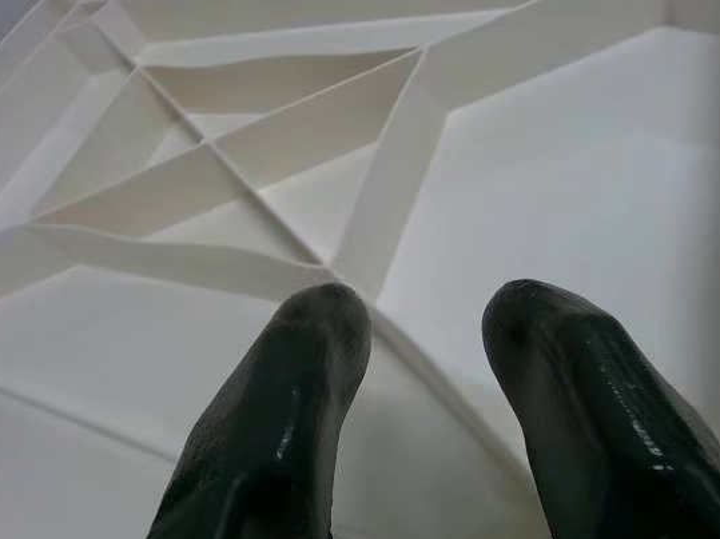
Q: Please estimate how far the spot at (619, 123) lies from the spot at (445, 166). [cm] Format: JSON
A: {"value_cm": 6.0}
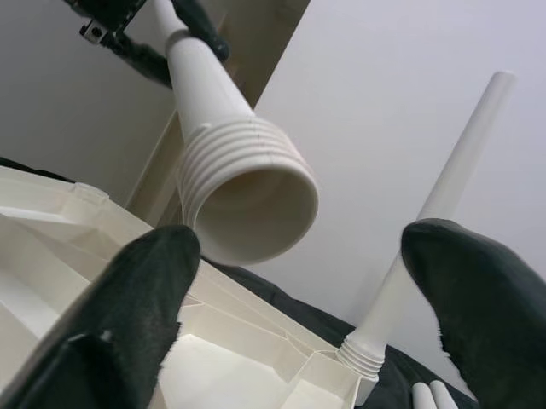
Q: Please estimate how far the spot at (470, 325) lies from the spot at (427, 270). [cm] Format: JSON
A: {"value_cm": 1.9}
